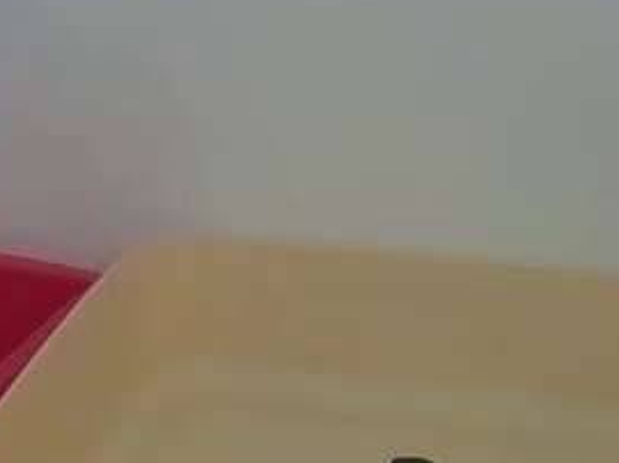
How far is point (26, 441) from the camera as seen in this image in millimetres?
319

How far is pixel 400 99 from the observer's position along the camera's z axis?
421mm

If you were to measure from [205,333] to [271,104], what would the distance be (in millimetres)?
125

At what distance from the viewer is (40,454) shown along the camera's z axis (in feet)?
1.096

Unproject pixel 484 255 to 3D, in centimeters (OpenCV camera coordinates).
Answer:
(8.1, 1.2, 44.4)

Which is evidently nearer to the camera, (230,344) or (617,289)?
(617,289)

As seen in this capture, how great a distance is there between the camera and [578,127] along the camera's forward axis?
411 millimetres

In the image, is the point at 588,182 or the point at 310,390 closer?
the point at 588,182

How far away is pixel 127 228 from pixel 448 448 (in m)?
0.197

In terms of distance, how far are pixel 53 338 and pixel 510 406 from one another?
0.766ft

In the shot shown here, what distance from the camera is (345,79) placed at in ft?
1.384

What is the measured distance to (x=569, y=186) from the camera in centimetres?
42.3

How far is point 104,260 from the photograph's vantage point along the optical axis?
0.484 meters

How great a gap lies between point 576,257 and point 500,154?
0.060 metres

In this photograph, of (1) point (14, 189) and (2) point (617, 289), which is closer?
(2) point (617, 289)

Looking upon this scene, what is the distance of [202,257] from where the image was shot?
18.20 inches

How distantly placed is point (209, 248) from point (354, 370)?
0.098 meters

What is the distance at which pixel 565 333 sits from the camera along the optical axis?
0.449 meters

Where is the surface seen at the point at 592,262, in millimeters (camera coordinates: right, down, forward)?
(126, 15, 434)

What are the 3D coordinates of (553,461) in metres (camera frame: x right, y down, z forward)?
(0.110, 0.106, 0.428)

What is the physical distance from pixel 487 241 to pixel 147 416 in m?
0.183
